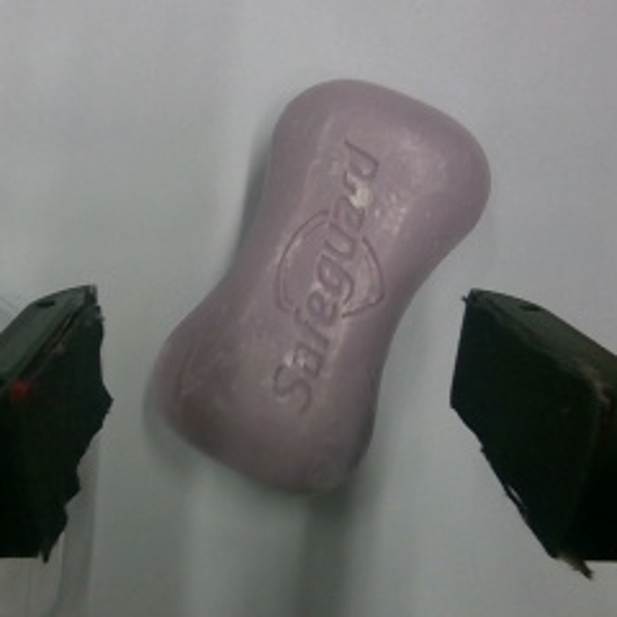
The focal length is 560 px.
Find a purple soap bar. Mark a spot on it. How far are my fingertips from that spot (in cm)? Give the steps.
Where the fingertips would meet: pixel (276, 346), depth ≈ 11.4 cm
Purple soap bar: pixel (379, 173), depth ≈ 11.6 cm
Ahead = object depth - fingertip depth = 11.6 - 11.4 = 0.2 cm
Right of the fingertips ≈ 2.2 cm
Down from the fingertips ≈ -3.6 cm
Total distance = √(ahead² + right² + down²) = √(0.2² + 2.2² + (-3.6)²) = 4.2 cm
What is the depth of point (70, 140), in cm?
15.6
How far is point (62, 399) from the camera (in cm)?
8.2
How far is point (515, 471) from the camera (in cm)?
8.3
